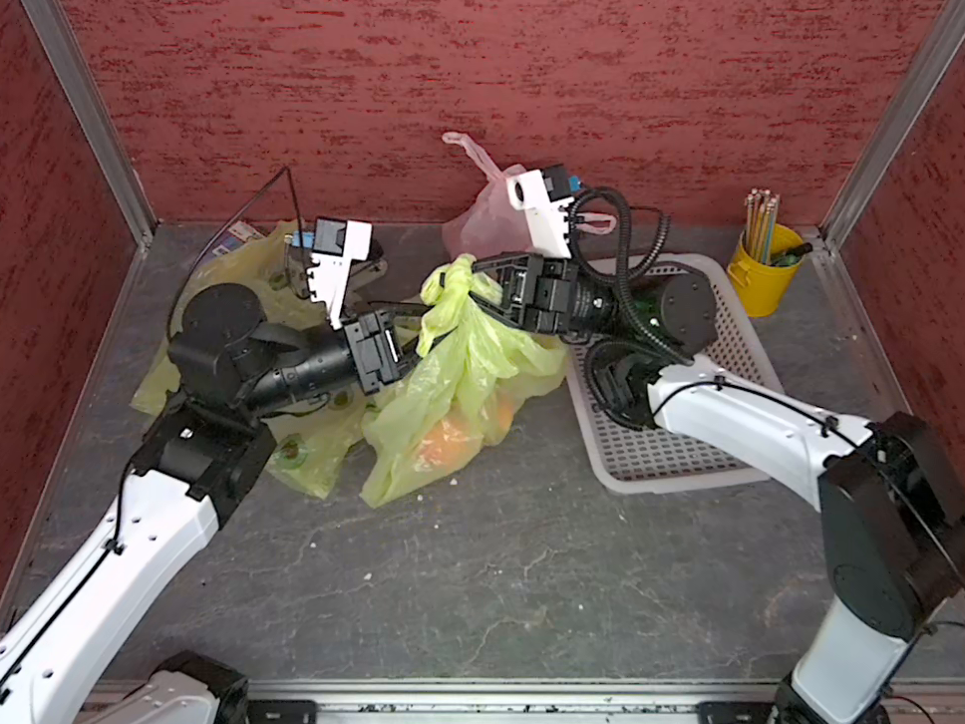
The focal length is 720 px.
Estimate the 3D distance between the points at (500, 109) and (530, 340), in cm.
54.9
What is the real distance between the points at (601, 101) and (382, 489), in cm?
65.0
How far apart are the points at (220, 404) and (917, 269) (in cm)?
100.5
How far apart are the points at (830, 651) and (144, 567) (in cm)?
54.2
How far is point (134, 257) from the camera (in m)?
1.245
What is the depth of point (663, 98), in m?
1.063
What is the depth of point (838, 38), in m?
0.994
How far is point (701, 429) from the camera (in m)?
0.611
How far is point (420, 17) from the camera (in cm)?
96.7
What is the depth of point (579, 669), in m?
0.803
